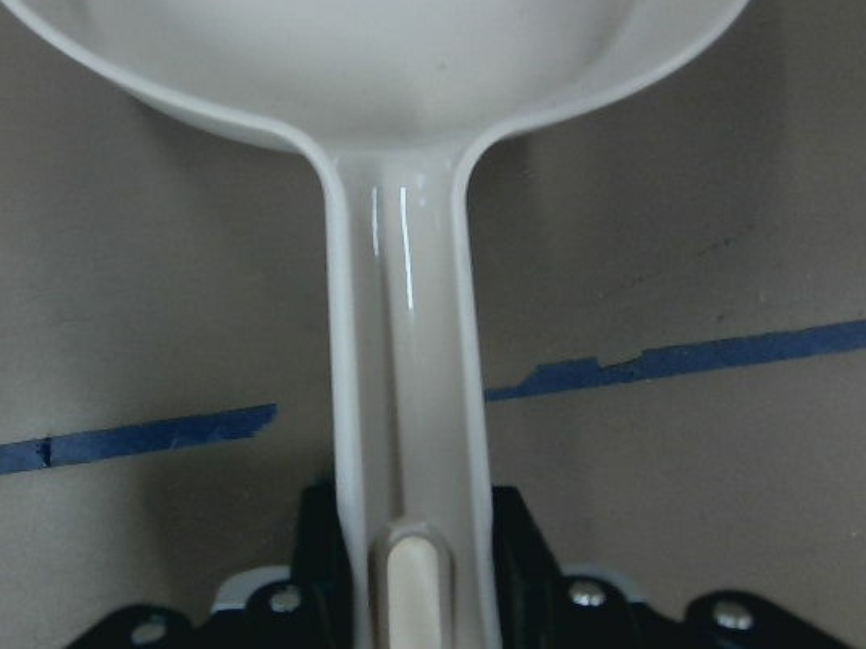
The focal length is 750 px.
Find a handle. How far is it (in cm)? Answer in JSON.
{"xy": [411, 456], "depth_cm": 15.0}
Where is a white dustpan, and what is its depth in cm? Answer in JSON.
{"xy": [369, 23], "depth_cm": 24.0}
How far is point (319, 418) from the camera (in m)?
0.251
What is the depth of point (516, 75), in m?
0.232
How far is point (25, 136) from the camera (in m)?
0.247
